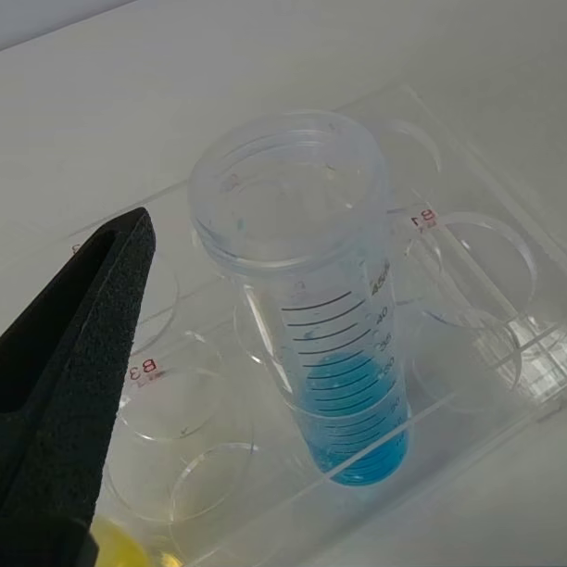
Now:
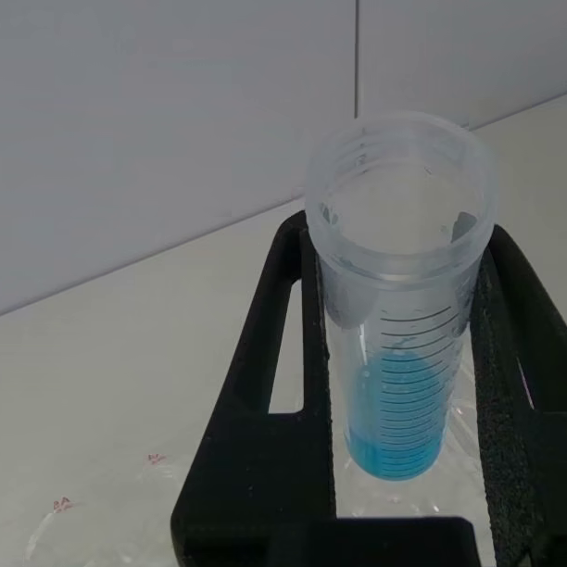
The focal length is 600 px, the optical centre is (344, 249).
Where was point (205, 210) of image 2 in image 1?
out of view
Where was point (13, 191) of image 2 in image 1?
out of view
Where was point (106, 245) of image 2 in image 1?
out of view
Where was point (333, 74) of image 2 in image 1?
out of view
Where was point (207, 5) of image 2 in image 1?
out of view
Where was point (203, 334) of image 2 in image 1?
[123, 145]
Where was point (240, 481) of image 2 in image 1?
on the gripper
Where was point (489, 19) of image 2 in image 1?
out of view
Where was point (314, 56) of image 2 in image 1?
out of view
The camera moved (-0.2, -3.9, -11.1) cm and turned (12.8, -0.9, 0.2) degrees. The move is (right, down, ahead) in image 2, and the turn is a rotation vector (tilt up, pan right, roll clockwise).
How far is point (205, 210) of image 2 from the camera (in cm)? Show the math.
Same point in image 1: out of view, so can't triangulate
Depth by eye ≈ 40.9 cm
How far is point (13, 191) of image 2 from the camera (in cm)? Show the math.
Same point in image 1: out of view, so can't triangulate
Depth by eye ≈ 32.9 cm
